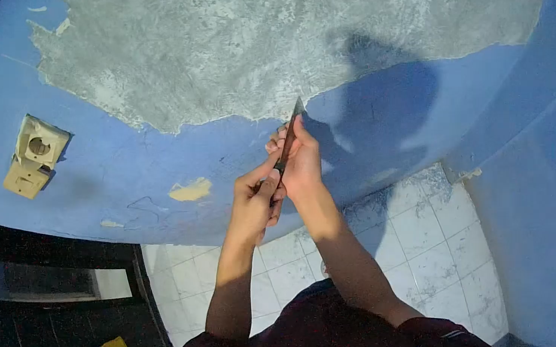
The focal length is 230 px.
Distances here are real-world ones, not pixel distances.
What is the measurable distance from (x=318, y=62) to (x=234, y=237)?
27.3cm

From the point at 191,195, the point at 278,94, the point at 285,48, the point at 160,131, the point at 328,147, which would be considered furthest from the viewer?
the point at 328,147

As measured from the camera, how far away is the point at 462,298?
3.265 feet

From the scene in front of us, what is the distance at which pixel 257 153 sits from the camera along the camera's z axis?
0.462 m

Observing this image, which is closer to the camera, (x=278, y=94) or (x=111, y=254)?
(x=278, y=94)

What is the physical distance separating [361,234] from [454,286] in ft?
2.507

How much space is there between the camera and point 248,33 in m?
0.226

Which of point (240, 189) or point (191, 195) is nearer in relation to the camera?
point (240, 189)

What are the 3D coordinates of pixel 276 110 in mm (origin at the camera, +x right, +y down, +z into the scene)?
(-3, -104, 371)

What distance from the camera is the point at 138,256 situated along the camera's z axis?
1907 millimetres

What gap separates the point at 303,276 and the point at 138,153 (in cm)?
137.9

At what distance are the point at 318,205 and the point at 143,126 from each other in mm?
282

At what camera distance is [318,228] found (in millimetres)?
351

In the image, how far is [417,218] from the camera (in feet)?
4.160

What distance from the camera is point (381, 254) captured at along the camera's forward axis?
1314 mm

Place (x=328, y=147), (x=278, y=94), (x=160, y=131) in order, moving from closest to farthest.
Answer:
(x=160, y=131)
(x=278, y=94)
(x=328, y=147)

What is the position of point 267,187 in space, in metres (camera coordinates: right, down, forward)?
(-0.014, 0.019, 0.326)

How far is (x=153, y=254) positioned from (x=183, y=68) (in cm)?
215.1

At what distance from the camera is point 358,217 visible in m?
1.400

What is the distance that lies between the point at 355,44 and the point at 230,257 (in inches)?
14.13

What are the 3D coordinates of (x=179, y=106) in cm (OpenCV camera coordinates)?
(-13.3, -9.2, 28.3)

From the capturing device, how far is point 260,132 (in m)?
0.412

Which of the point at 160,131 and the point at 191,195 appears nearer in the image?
the point at 160,131
